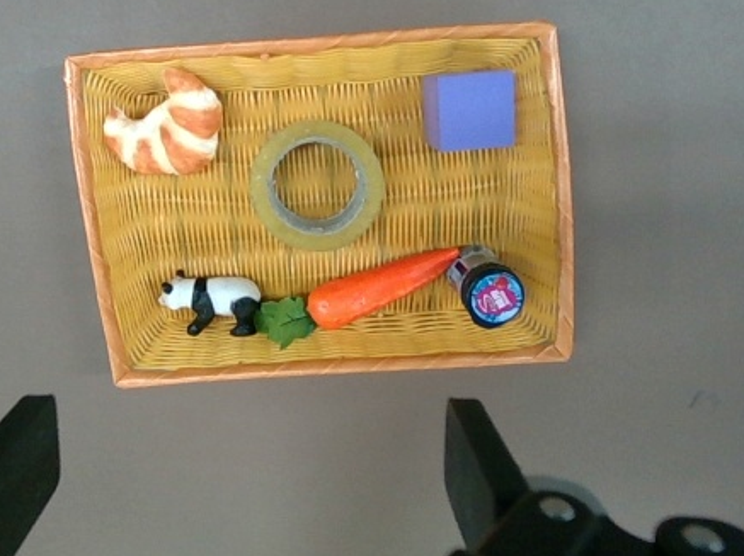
Along the approach direction, how far must the gripper still advance to reach the tape (cm)? 40.0 cm
What lateral offset do the fingertips have to make up to be aligned with the tape (cm)? right: 2.6 cm
